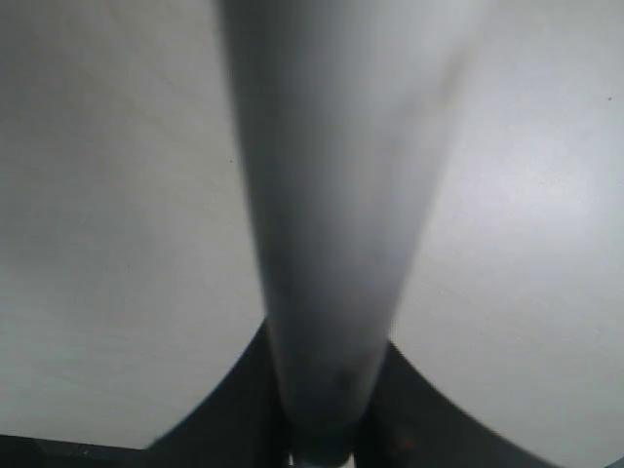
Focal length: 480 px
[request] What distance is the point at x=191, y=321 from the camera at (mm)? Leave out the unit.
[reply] 208
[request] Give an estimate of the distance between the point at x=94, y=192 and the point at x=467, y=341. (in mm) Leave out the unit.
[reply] 204
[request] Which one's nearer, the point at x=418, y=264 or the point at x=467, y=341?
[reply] point at x=418, y=264
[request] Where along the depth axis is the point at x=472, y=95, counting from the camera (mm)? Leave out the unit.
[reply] 166
